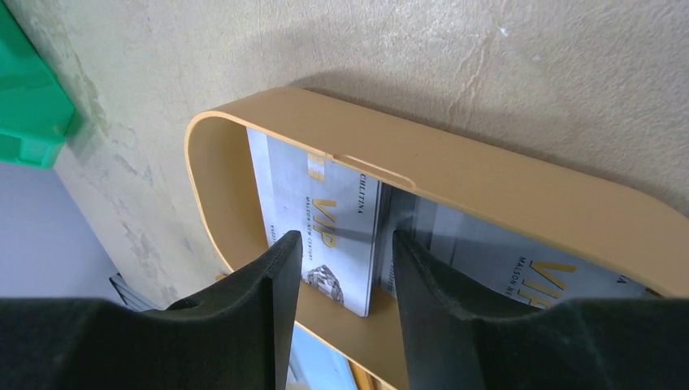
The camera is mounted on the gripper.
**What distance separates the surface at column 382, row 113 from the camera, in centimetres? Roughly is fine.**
Roughly 12 centimetres.

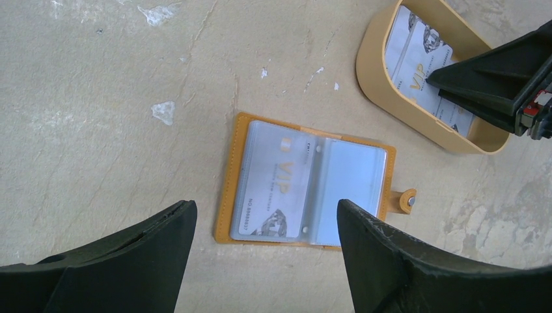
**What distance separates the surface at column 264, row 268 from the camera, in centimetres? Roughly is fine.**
Roughly 24 centimetres.

